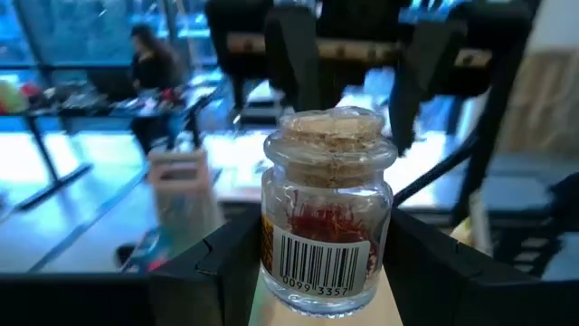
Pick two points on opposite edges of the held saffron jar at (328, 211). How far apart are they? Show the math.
True size ~ 3.8 cm
Edges: (262, 208), (390, 215)
Size in the image = sqrt((390 - 262)**2 + (215 - 208)**2) = 128 px
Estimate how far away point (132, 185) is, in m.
2.77
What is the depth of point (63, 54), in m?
3.40
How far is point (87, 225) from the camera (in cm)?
219.2
